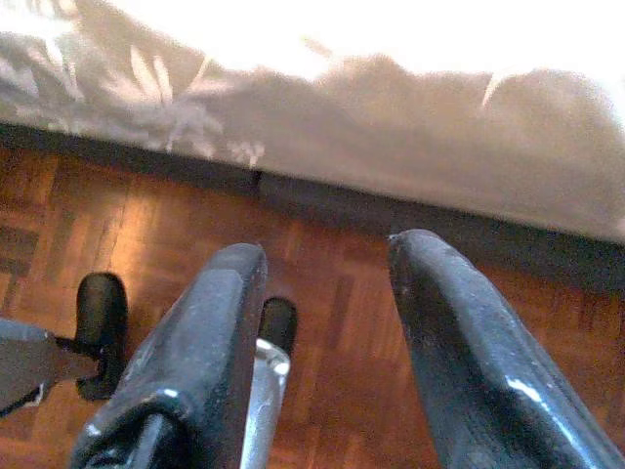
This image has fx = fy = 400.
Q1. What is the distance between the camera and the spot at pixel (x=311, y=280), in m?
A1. About 0.704 metres

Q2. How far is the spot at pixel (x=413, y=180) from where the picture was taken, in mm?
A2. About 376 millimetres

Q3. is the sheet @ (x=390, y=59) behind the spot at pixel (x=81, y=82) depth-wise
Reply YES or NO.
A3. NO

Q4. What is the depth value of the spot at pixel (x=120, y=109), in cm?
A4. About 35.6 centimetres

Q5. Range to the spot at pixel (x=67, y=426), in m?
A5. About 0.670 metres

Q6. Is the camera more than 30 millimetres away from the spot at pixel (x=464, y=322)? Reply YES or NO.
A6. YES

